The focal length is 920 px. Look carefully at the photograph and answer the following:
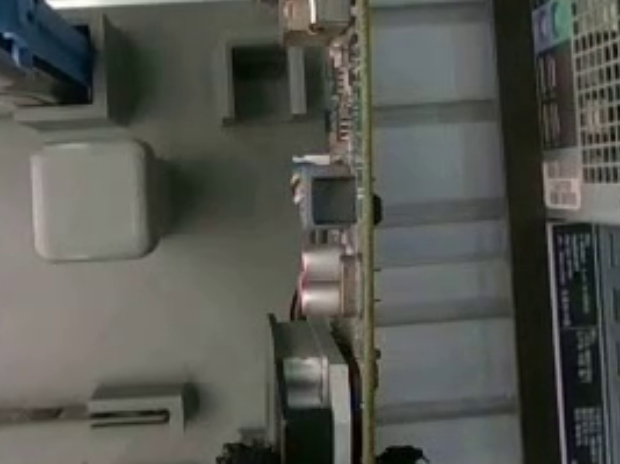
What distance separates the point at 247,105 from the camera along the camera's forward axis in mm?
343

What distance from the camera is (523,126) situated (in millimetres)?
350

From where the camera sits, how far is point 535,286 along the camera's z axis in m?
0.35

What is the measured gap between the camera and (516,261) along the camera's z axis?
355mm

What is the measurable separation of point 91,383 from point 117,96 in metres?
0.11

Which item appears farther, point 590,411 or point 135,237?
point 590,411

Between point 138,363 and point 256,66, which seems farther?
point 138,363

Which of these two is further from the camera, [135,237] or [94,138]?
[94,138]

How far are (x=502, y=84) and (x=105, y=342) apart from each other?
0.18 meters

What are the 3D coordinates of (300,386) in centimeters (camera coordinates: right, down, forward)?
(-0.2, 2.5, 14.8)

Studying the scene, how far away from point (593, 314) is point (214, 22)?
0.18 meters

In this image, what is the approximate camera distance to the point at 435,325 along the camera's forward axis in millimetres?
370

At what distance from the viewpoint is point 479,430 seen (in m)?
0.37

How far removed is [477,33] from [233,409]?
17.7cm

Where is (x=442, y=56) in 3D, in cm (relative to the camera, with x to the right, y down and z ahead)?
(5.2, -7.0, 36.4)

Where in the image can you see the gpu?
(340, 200)

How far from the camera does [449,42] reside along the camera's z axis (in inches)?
14.31

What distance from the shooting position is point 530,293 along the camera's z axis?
0.35 meters
